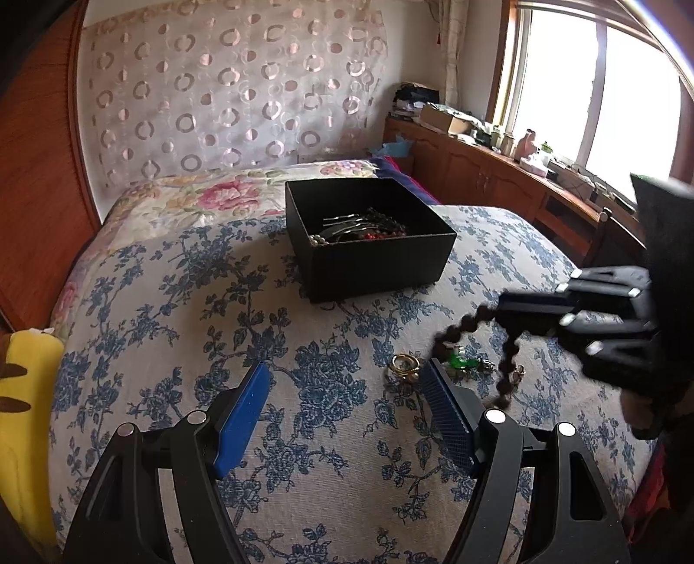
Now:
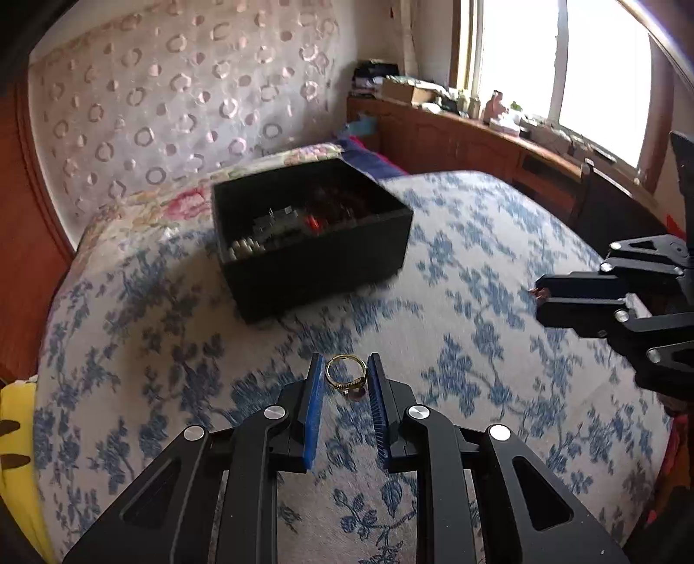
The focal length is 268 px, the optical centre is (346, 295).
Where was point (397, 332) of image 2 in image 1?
[433, 326]
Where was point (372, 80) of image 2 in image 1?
[412, 104]
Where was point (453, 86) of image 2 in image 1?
[490, 120]
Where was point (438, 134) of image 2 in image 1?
[470, 166]
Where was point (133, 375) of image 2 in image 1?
[194, 332]
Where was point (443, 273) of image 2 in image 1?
[470, 288]
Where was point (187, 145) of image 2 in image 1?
[226, 139]
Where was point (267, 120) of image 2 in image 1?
[307, 128]
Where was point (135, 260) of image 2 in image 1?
[194, 234]
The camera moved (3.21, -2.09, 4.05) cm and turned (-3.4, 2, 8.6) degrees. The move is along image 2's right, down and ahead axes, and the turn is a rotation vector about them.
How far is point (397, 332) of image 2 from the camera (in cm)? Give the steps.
Match in image 1: (433, 326)
Lens distortion: small
Corrected for the turn = (433, 326) rotated by (3.4, -2, -8.6) degrees = (425, 297)
Parallax in y = 297 - 332 = -35 px
Pixels from centre = 297 - 295 = 2 px
Depth = (focal length * move down - pixels from centre * move ahead) / parallax = (268 * (-2.09) - 2 * 4.05) / (-35) = (-560.12 - 8.1) / (-35) = -568.22 / (-35) = 16.2 cm
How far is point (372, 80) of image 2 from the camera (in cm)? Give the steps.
Match in image 1: (412, 104)
Lens distortion: too large to triangulate
Estimated depth ~ 155.4 cm
